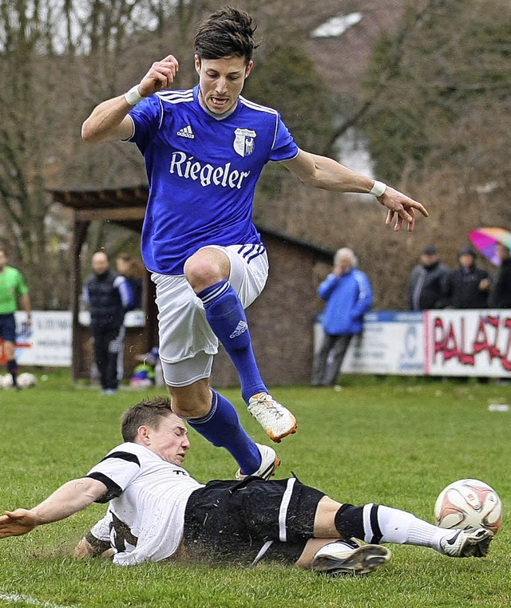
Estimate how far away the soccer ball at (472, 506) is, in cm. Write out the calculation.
Edges: (434, 506), (502, 506)
Physical size ≈ 33.0 cm
Size in the image = 502 - 434 = 68 px
Focal length ≈ 1070 px
Distance = focal length × physical size / size in the image = 1070 × 33.0 / 68 = 519.3 cm
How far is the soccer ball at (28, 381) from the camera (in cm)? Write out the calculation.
Edges: (17, 380), (36, 380)
Physical size ≈ 33.7 cm
Size in the image = 36 - 17 = 19 px
Distance = focal length × physical size / size in the image = 1070 × 33.7 / 19 = 1897.8 cm
